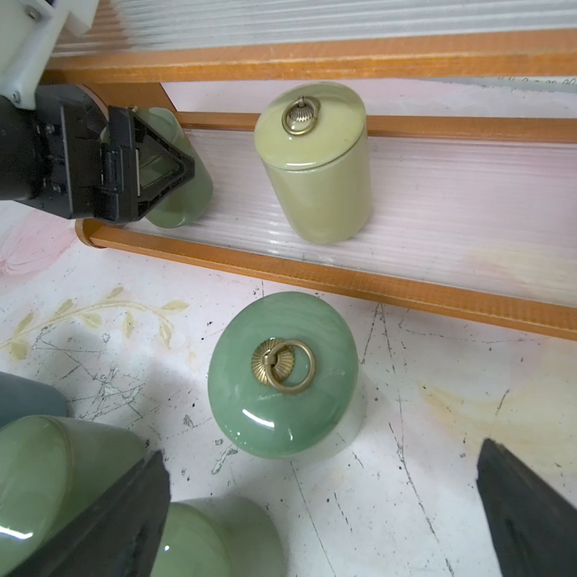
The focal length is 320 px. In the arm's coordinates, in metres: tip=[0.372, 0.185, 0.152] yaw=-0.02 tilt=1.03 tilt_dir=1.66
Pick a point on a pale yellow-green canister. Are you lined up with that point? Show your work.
Pale yellow-green canister: pixel (315, 164)
Spot straight below the gripper: (359, 484)
Offset right in the image ≈ -0.010 m
Offset up in the image ≈ 0.160 m
Image right, in the arm's axes = (cos(yaw), sin(yaw)) = (cos(-0.02), sin(-0.02)) = (1.000, -0.020)
Image up, in the arm's axes = (-sin(yaw), cos(yaw)) = (0.020, 1.000)
Move = offset right × image right + offset up × image up = -0.010 × (1.000, -0.020) + 0.160 × (0.020, 1.000) = (-0.007, 0.160) m
Target = tip + move = (0.372, 0.185) + (-0.007, 0.160) = (0.365, 0.345) m
Distance to move = √((-0.007)² + 0.160²) = 0.160 m
Lined up (within 0.02 m)? 0.160 ≥ 0.02, so no
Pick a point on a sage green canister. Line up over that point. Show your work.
Sage green canister: pixel (282, 375)
Spot straight below the gripper: (359, 484)
Offset right in the image ≈ -0.026 m
Offset up in the image ≈ 0.038 m
Image right, in the arm's axes = (cos(yaw), sin(yaw)) = (cos(-0.02), sin(-0.02)) = (1.000, -0.020)
Image up, in the arm's axes = (-sin(yaw), cos(yaw)) = (0.020, 1.000)
Move = offset right × image right + offset up × image up = -0.026 × (1.000, -0.020) + 0.038 × (0.020, 1.000) = (-0.025, 0.039) m
Target = tip + move = (0.372, 0.185) + (-0.025, 0.039) = (0.347, 0.224) m
Distance to move = √((-0.025)² + 0.039²) = 0.046 m
Lined up before moving (within 0.02 m)? 0.046 ≥ 0.02, so no
